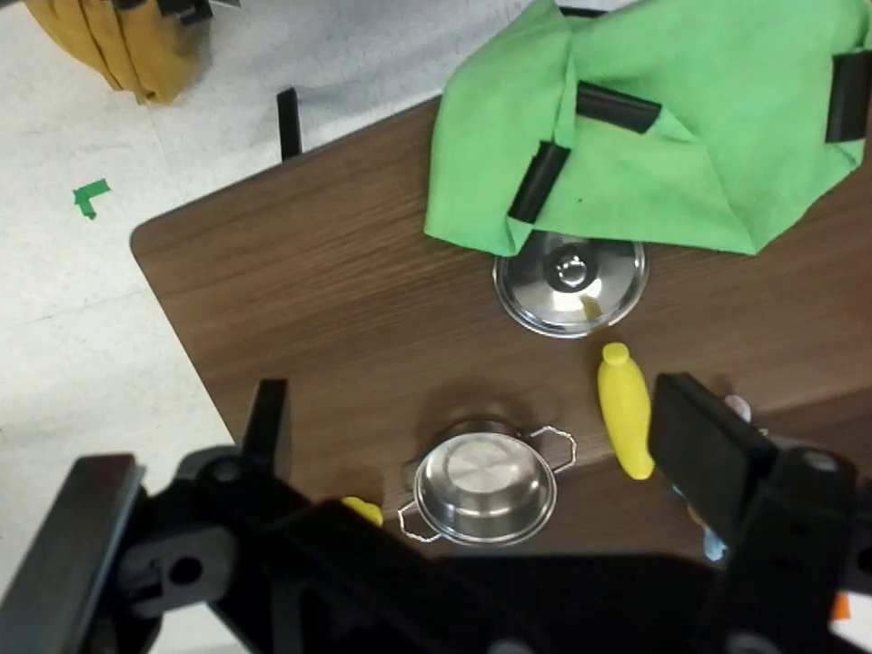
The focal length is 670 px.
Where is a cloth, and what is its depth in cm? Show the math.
Pixel: (633, 185)
Edges: (433, 128), (867, 128)
Size in the image = 867 − 433 = 434 px
Actual size ≈ 23.8 cm
Depth = focal length × actual size / size in the image = 670 × 23.8 / 434 = 36.7 cm
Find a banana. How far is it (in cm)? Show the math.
Pixel: (625, 413)
Edges: (612, 342), (641, 479)
Size in the image = √((641 − 612)² + (479 − 342)²) = 140 px
Actual size ≈ 9.9 cm
Depth = focal length × actual size / size in the image = 670 × 9.9 / 140 = 47.4 cm
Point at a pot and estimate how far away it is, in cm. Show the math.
Pixel: (484, 487)
Edges: (413, 477), (556, 488)
Size in the image = √((556 − 413)² + (488 − 477)²) = 143 px
Actual size ≈ 10.4 cm
Depth = focal length × actual size / size in the image = 670 × 10.4 / 143 = 48.7 cm
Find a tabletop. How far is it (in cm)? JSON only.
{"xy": [324, 292], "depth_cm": 46.6}
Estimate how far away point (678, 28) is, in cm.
36.7
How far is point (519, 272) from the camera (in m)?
0.44
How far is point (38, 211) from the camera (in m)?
1.28
